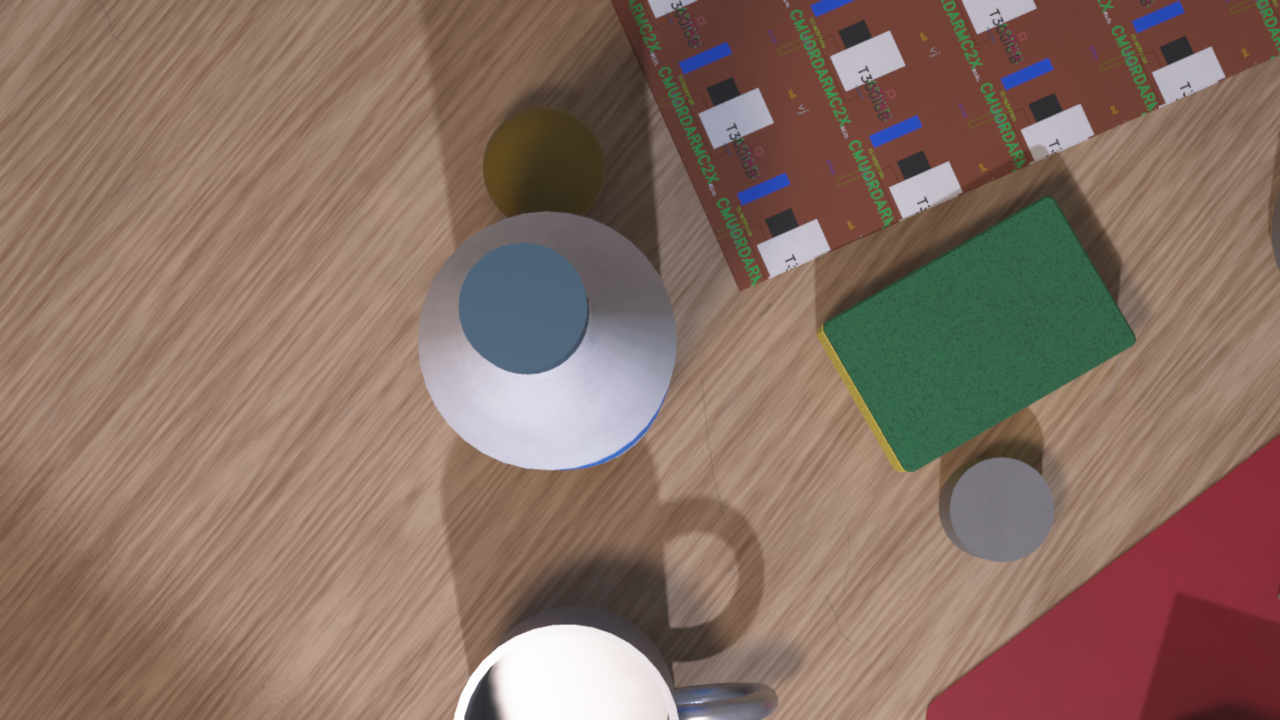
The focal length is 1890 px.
<question>How far is the cylinder at pixel x=996, y=509 from where the picture was taken (metres)? Round it. Use a full sentence.</question>
<answer>The cylinder at pixel x=996, y=509 sits 0.71 m from the camera.</answer>
<question>How far is pixel x=882, y=98 from where the picture was taken (metres)? Round it. Use a full sentence.</question>
<answer>Pixel x=882, y=98 sits 0.74 m from the camera.</answer>
<question>How far is the sponge at pixel x=975, y=335 from where the picture was taken (metres)? Round it. Use a full sentence.</question>
<answer>The sponge at pixel x=975, y=335 sits 0.71 m from the camera.</answer>
<question>How far is the ball at pixel x=544, y=163 from where the picture was taken (metres)? Round it. Use a full sentence.</question>
<answer>The ball at pixel x=544, y=163 sits 0.70 m from the camera.</answer>
<question>How far is the bottle at pixel x=548, y=342 from where the picture was taken (metres)? Round it. Use a full sentence.</question>
<answer>The bottle at pixel x=548, y=342 sits 0.44 m from the camera.</answer>
<question>How far is pixel x=535, y=259 from where the picture was taken (metres)? Round it. Use a full sentence.</question>
<answer>Pixel x=535, y=259 sits 0.44 m from the camera.</answer>
<question>For pixel x=664, y=331 and pixel x=858, y=236, which is farther from the camera? Use a full sentence.</question>
<answer>Of the two, pixel x=664, y=331 and pixel x=858, y=236, the farther is pixel x=858, y=236.</answer>
